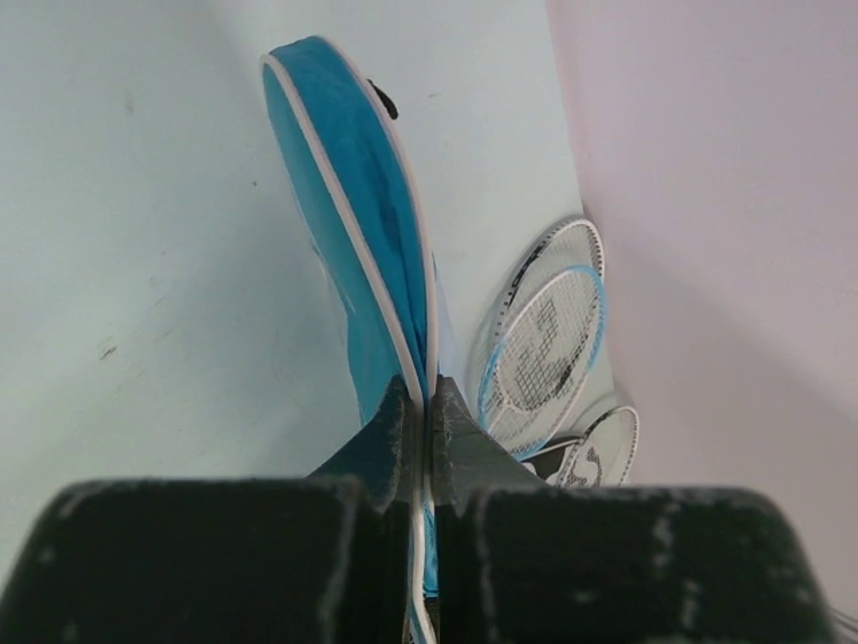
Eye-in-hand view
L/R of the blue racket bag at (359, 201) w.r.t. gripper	Left.
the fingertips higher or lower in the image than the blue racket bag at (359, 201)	Lower.
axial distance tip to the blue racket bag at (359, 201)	2 inches.
